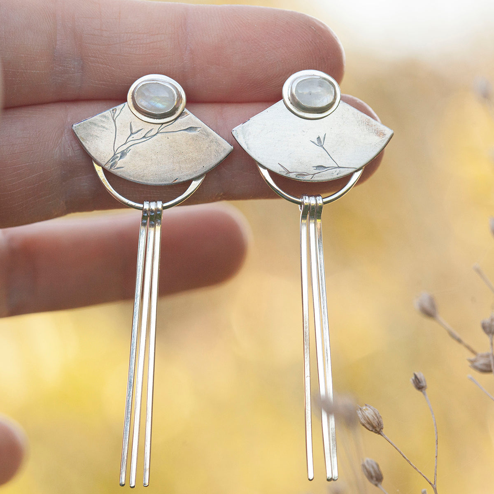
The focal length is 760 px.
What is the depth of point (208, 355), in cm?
15.8
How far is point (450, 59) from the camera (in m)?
0.157
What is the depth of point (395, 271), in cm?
15.7
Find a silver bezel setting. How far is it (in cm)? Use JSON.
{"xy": [155, 116], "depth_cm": 12.1}
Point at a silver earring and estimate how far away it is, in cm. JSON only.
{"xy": [150, 160], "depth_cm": 12.1}
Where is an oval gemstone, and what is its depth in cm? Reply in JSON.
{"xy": [156, 99], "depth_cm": 12.0}
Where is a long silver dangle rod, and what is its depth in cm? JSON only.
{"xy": [152, 341], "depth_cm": 11.6}
